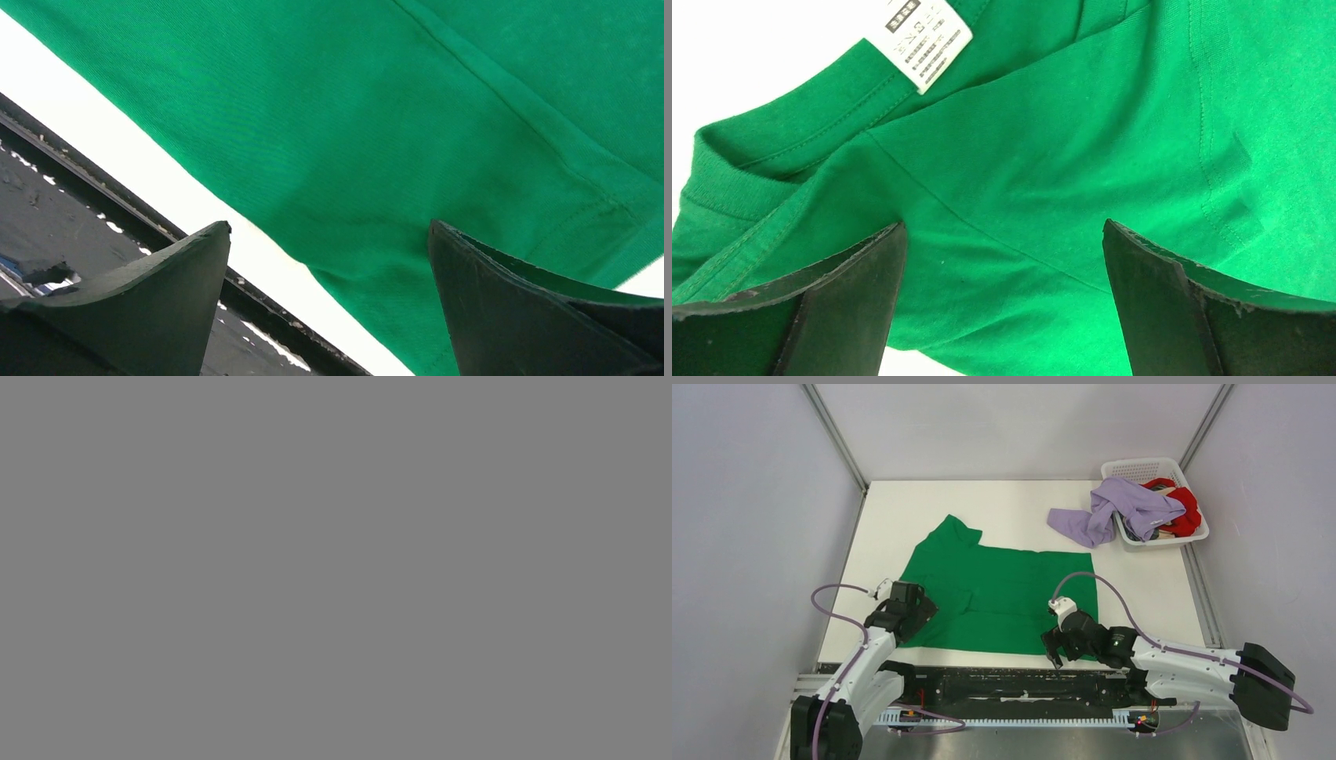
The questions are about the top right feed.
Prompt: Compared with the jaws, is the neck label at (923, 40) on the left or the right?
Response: I'm going with left.

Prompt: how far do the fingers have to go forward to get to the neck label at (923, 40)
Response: Roughly 4.1 cm.

